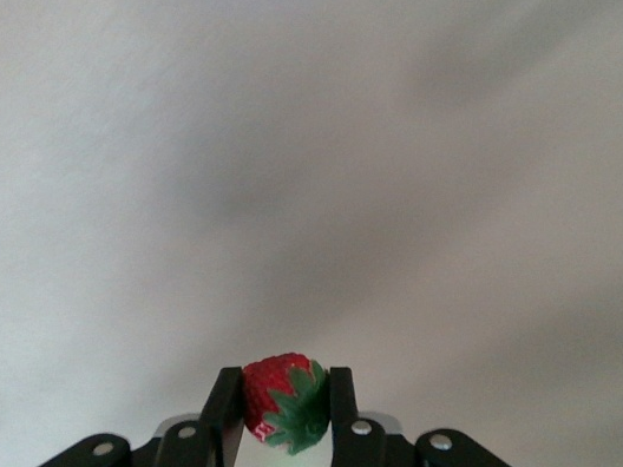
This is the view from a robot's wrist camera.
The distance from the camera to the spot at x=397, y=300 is 0.35 meters.
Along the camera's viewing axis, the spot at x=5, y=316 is 0.39 meters out.
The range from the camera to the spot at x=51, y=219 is 0.32 meters.
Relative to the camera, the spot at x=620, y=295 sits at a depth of 0.33 meters.
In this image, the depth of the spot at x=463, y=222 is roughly 0.30 meters.
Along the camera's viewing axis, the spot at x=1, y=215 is 0.32 meters out.
